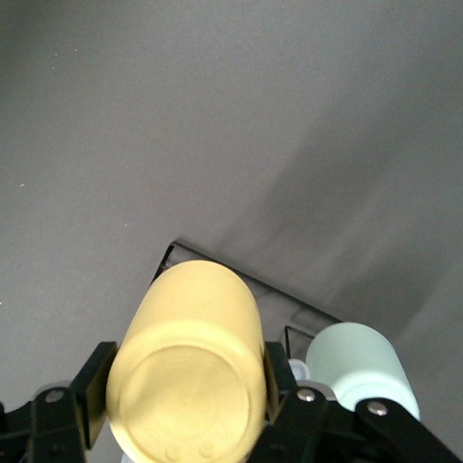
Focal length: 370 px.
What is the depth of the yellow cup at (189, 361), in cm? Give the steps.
Physical size ≈ 5.3 cm
Opposite edges: (114, 361), (261, 361)
Size in pixels = 261 − 114 = 147 px
Depth = focal length × physical size ÷ size in pixels = 370 × 5.3 ÷ 147 = 13.3 cm
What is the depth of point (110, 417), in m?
0.133
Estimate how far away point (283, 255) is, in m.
0.378
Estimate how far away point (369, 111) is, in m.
0.352
